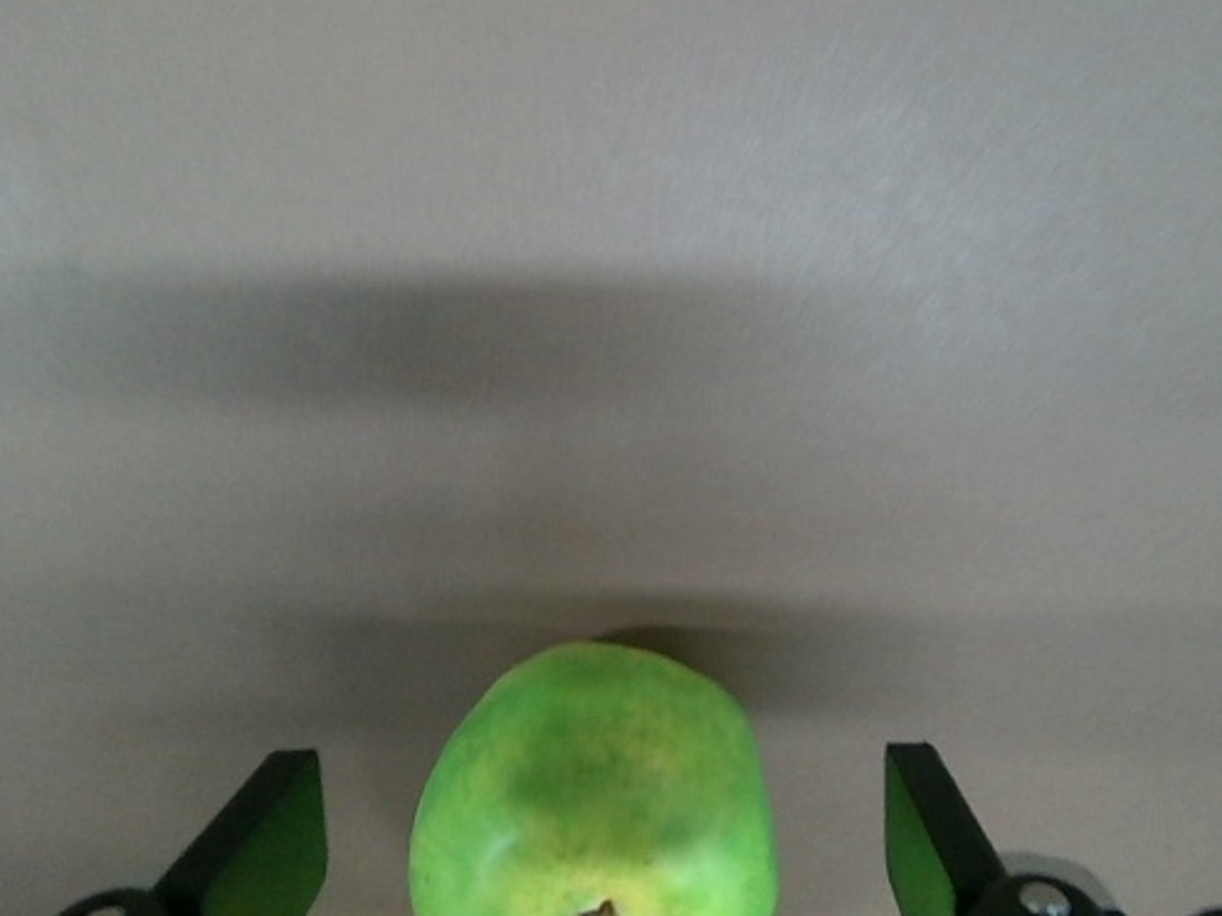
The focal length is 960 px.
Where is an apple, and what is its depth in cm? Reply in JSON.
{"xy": [593, 845], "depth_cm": 16.9}
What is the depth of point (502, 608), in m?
0.231
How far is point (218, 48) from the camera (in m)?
0.212
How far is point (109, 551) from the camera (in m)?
0.230
